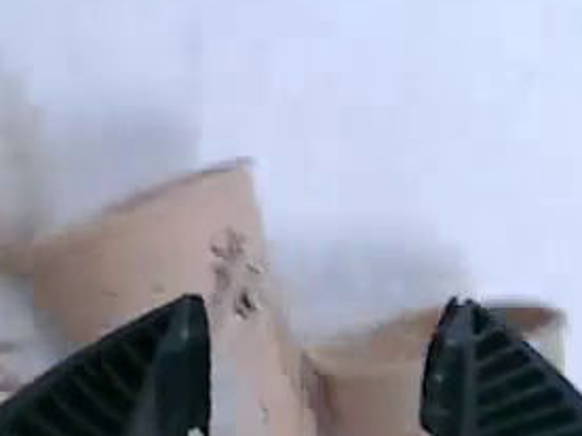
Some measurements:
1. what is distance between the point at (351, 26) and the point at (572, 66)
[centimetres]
The straight-line distance between the point at (351, 26) and the point at (572, 66) is 7.8 centimetres.
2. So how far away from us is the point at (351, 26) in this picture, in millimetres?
Along the camera's viewing axis, the point at (351, 26) is 319 millimetres out.
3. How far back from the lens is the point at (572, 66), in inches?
The point at (572, 66) appears at a camera distance of 13.0 inches.
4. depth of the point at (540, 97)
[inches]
In camera coordinates, the point at (540, 97) has a depth of 12.9 inches.
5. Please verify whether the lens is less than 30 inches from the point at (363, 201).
Yes.
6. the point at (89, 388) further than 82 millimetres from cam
Yes.
